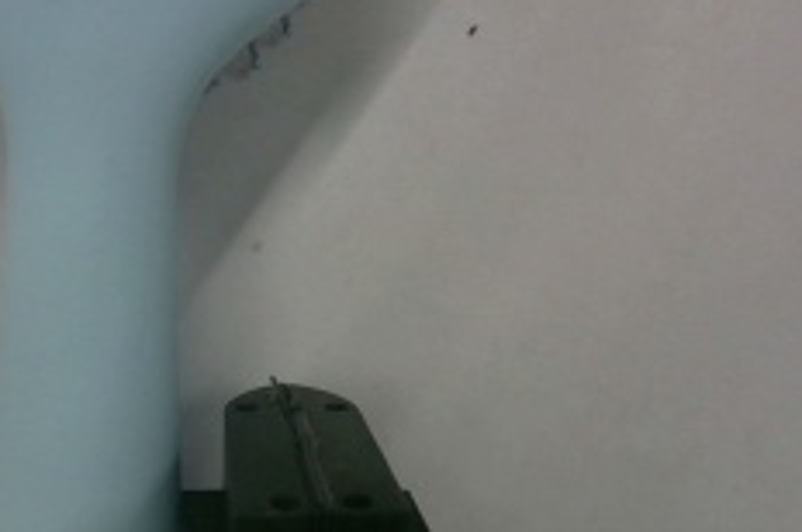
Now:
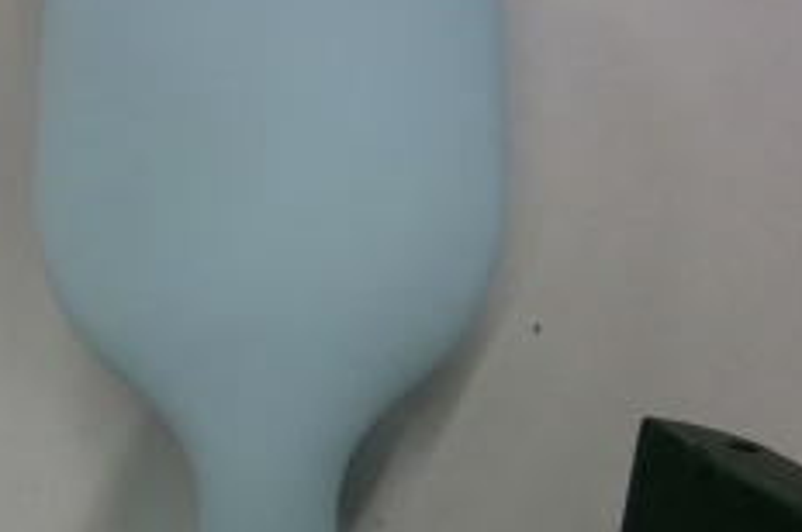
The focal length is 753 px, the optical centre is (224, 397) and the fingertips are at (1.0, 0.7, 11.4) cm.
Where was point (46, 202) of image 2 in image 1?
out of view
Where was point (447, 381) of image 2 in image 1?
[350, 84]
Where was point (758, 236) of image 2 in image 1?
out of view
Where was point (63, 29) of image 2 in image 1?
out of view
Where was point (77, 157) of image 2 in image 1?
out of view
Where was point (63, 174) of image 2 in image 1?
out of view
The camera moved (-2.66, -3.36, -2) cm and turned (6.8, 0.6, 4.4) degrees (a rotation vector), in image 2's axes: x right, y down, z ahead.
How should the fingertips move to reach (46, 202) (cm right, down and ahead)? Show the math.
In image 1: out of view, so can't triangulate
Estimated depth ≈ 10.7 cm
Right of the camera = (x − centre x) × depth ÷ focal length = (46 − 224) × 10.7 ÷ 753 = -2.5 cm
Down from the camera = (y − centre y) × depth ÷ focal length = (202 − 397) × 10.7 ÷ 753 = -2.8 cm
From the fingertips = (right, down, depth) − fingertips = (-2.5, -2.8, 10.7) − (1.0, 0.7, 11.4) = (-3.5, -3.5, -0.7) cm
Between the fingers? no
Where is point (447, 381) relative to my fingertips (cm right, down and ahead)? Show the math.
In image 1: (350, 84)
Lens distortion: small
With the camera's turn undone = (350, 84) rotated by (-6.8, -0.6, -4.4) degrees = (317, 177)
Shift in y = 177 − 381 = -204 px
Pixels from centre = 177 − 397 = -220 px
Depth = (focal length × move down − pixels from centre × move ahead) ÷ shift = (753 × (-3.36) − (-220) × (-2)) ÷ (-204) = (-2530.08 − 440) ÷ (-204) = -2970.08 ÷ (-204) = 14.6 cm
Right of the camera = (x − centre x) × depth ÷ focal length = (447 − 224) × 14.6 ÷ 753 = 4.3 cm
Down from the camera = (y − centre y) × depth ÷ focal length = (381 − 397) × 14.6 ÷ 753 = -0.3 cm
From the fingertips = (right, down, depth) − fingertips = (4.3, -0.3, 14.6) − (1.0, 0.7, 11.4) = (3.3, -1.0, 3.2) cm
Between the fingers? no
